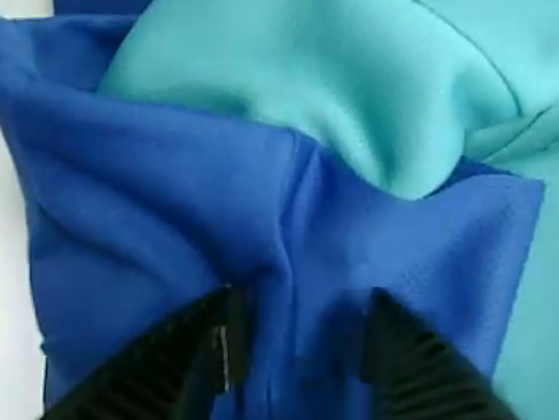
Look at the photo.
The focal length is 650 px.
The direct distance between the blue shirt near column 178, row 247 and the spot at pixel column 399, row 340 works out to 2.0 inches.
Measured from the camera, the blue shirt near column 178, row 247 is 5.5 inches away.
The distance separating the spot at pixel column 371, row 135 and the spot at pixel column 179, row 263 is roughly 2.0 inches.
